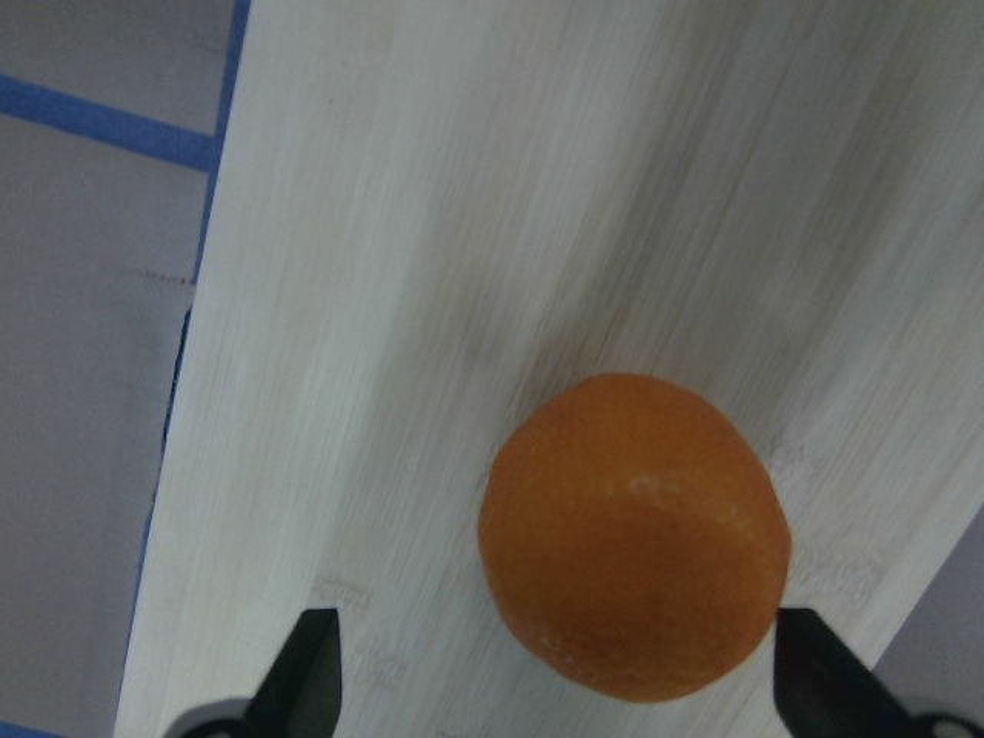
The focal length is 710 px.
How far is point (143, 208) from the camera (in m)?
0.198
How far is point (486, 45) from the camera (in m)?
0.171
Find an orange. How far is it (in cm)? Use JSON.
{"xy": [629, 537], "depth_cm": 14.3}
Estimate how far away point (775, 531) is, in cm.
15.1
